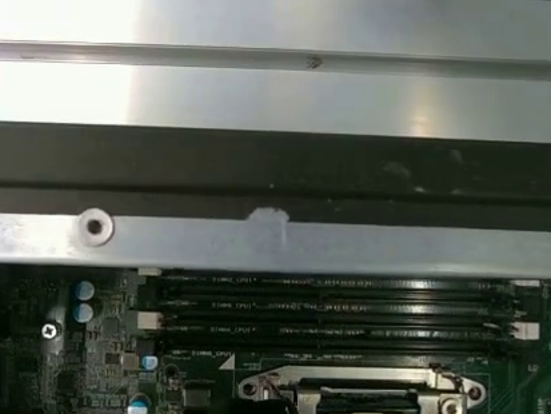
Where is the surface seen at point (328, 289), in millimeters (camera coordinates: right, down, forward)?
(22, 34, 221)

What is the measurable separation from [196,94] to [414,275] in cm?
19.2

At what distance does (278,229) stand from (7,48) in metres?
0.220

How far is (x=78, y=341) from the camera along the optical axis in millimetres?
208

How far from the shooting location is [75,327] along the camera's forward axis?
208mm

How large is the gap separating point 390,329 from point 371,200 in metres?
0.161

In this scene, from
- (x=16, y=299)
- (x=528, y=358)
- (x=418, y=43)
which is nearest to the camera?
(x=16, y=299)

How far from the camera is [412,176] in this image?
0.238 ft

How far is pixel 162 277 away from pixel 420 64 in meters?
0.159

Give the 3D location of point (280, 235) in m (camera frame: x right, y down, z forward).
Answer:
(0.001, 0.004, 0.071)

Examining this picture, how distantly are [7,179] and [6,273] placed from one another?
159 mm

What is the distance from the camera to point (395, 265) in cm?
7.3

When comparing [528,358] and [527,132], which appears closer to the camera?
[528,358]

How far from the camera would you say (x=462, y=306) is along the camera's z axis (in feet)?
0.742

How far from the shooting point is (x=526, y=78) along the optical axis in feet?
0.875

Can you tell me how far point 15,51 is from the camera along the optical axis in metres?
0.236

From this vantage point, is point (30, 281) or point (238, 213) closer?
point (238, 213)

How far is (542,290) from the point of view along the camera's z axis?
0.768 ft

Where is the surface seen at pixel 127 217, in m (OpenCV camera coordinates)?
(-0.020, 0.001, 0.069)

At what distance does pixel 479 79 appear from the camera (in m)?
0.264

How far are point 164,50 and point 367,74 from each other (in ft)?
0.317

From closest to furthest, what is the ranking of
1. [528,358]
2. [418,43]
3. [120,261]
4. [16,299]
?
[120,261] → [16,299] → [528,358] → [418,43]
